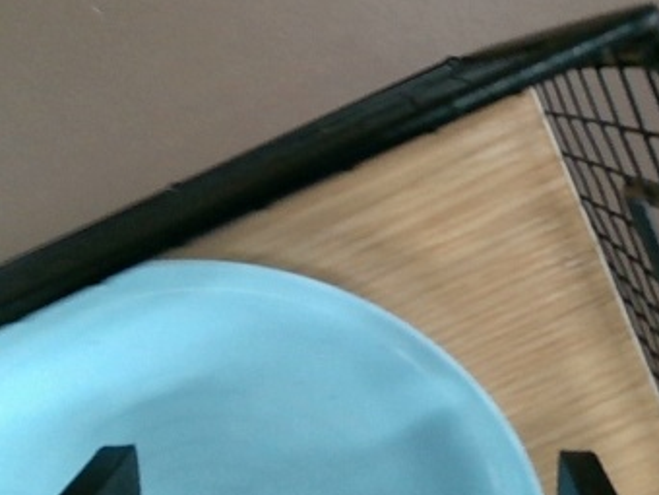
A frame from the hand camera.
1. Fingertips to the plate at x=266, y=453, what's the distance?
Something like 57 millimetres.
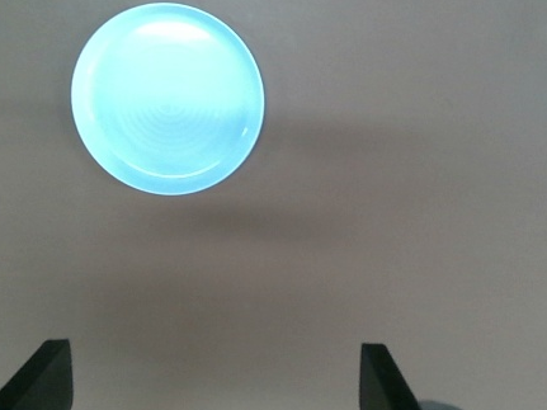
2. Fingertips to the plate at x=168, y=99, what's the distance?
Something like 362 millimetres.
